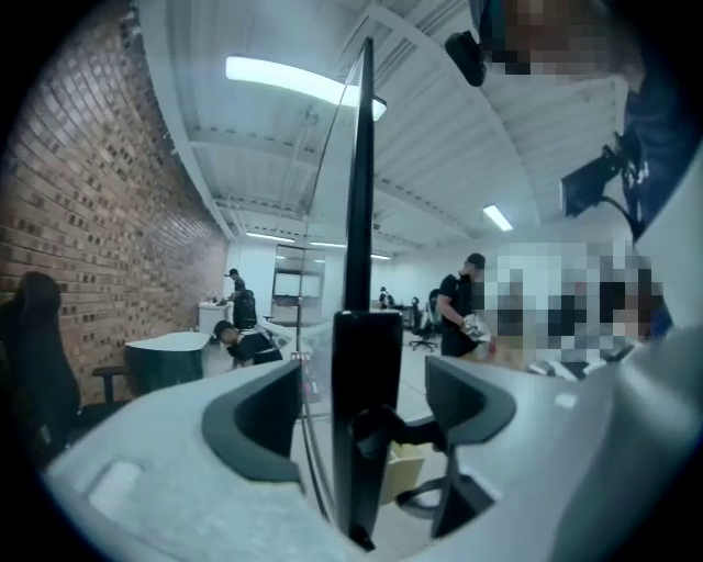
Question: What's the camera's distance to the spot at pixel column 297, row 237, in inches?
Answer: about 144.9 inches

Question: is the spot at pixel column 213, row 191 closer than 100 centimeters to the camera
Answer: no

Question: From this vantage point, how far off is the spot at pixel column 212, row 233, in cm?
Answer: about 236.6 centimeters

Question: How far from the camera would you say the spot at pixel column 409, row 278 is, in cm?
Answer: about 441.0 centimeters

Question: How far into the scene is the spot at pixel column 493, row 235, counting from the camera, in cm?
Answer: about 294.2 centimeters

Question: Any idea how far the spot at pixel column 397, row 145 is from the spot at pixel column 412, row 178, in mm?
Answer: about 614 millimeters

